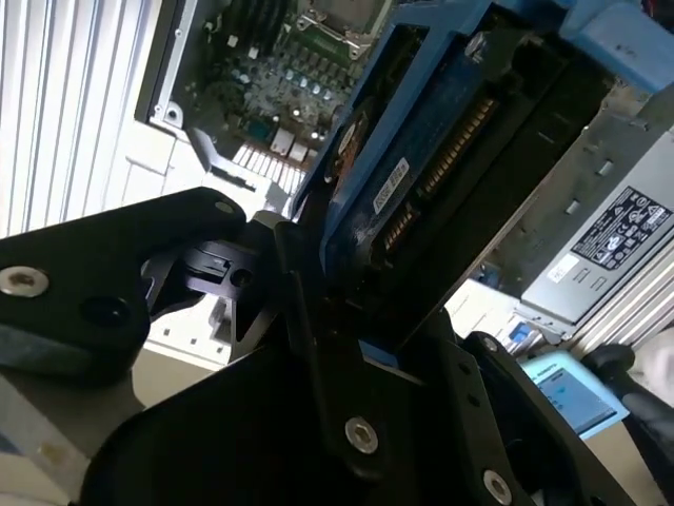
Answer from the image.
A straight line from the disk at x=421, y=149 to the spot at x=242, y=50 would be 36.2 centimeters long.
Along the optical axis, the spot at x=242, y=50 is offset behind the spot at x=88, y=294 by 32.8 centimeters.
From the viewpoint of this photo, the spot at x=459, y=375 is 8.9 centimeters away.
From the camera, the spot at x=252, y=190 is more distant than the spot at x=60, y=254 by 26.2 centimeters.
